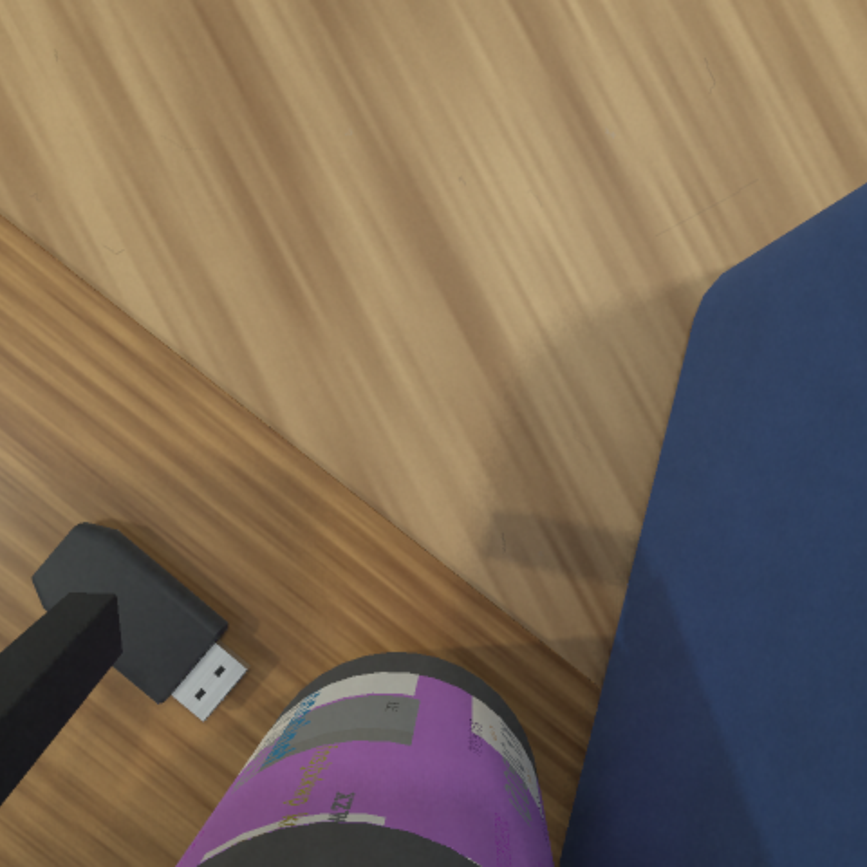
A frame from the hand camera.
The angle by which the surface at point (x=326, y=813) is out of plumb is 1°.
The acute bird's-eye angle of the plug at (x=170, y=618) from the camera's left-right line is 40°.
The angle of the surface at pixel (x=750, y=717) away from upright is 0°.
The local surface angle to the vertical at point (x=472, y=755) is 0°.
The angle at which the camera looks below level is 87°.
